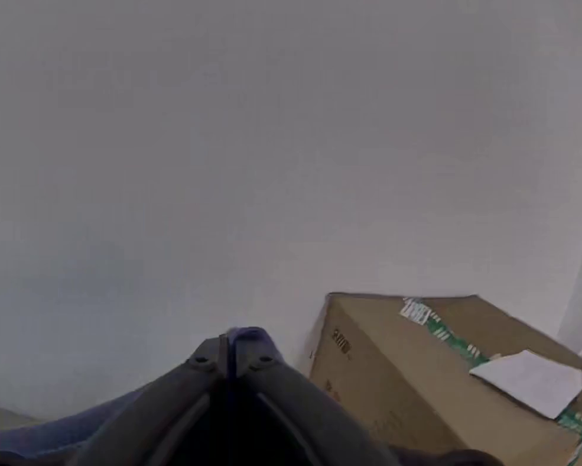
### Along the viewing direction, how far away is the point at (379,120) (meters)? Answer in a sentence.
The camera sees the point at (379,120) at a depth of 0.780 m.

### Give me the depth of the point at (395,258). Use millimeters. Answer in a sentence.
The point at (395,258) sits 891 mm from the camera.

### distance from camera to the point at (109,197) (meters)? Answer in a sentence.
The point at (109,197) lies at roughly 0.635 m from the camera.

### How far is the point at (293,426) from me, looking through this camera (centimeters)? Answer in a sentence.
The estimated depth of the point at (293,426) from the camera is 6.9 cm.

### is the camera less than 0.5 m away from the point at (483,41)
Nope

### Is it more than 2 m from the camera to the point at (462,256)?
Nope

